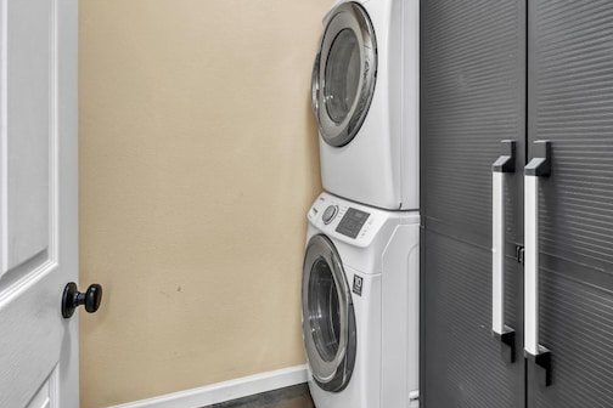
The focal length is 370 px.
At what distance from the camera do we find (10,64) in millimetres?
534

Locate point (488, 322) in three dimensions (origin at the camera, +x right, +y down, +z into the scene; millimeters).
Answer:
(489, 317, 974)

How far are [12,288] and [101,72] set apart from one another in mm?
1440

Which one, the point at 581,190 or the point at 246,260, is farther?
the point at 246,260

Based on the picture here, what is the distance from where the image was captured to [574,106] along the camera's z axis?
27.7 inches

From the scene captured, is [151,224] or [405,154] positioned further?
[151,224]

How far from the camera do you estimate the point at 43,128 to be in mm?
654

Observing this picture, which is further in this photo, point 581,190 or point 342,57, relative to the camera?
point 342,57

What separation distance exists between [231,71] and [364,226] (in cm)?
111

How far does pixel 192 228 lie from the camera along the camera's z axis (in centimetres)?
187

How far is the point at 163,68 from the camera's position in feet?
5.83

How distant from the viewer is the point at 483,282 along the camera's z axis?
99 cm

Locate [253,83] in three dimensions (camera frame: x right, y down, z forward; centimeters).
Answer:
(-27, -62, 190)

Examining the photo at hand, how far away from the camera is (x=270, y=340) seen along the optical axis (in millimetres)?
2003

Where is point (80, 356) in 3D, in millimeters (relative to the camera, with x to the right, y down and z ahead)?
(-1007, 683, 1762)

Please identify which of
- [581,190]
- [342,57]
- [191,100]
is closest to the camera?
[581,190]

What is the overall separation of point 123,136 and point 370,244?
1259 mm

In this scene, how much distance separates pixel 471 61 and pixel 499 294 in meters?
0.63

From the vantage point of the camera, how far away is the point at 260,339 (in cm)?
199

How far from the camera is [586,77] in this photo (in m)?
0.68

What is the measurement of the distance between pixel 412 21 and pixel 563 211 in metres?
0.82

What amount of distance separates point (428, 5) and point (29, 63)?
1.10 metres

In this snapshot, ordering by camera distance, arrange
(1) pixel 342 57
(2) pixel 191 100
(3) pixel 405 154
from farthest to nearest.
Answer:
(2) pixel 191 100 > (1) pixel 342 57 > (3) pixel 405 154
